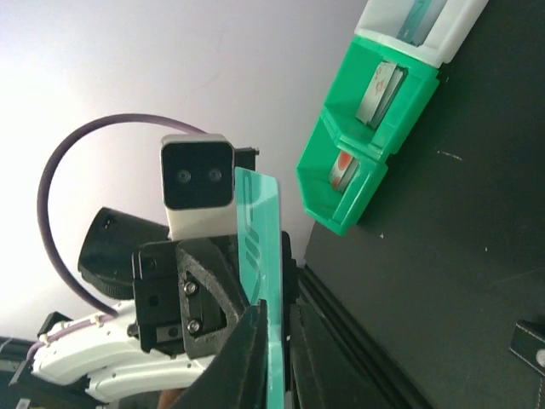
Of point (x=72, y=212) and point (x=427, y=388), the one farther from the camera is point (x=72, y=212).
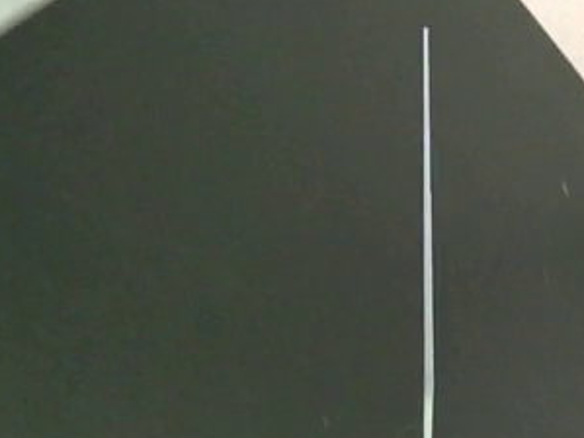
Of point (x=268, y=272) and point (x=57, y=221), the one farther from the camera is point (x=268, y=272).
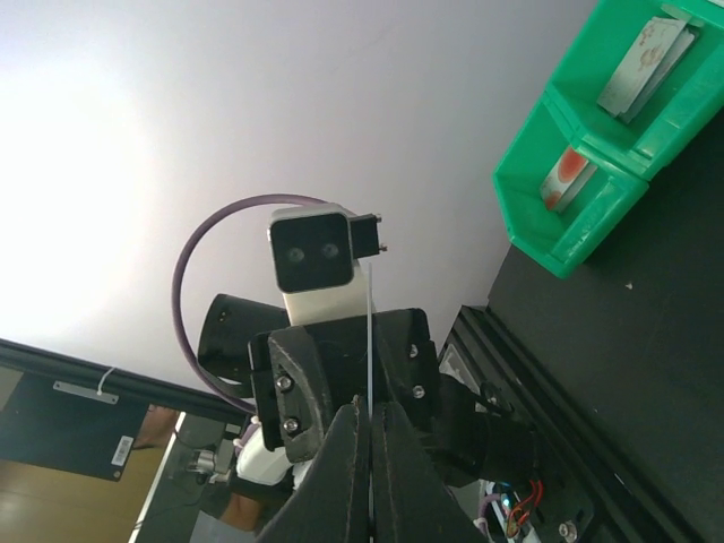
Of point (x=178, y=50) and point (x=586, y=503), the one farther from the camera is point (x=178, y=50).
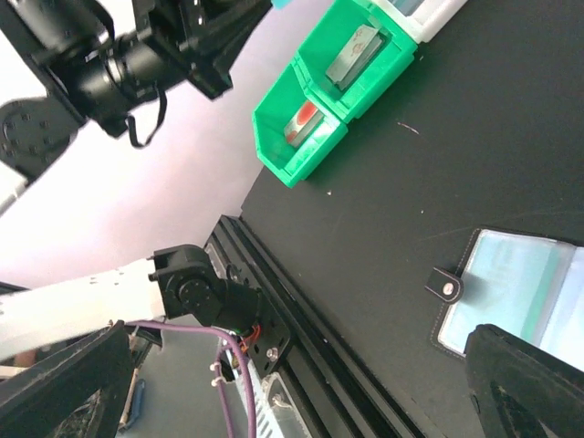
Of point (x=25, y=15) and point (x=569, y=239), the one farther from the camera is point (x=25, y=15).
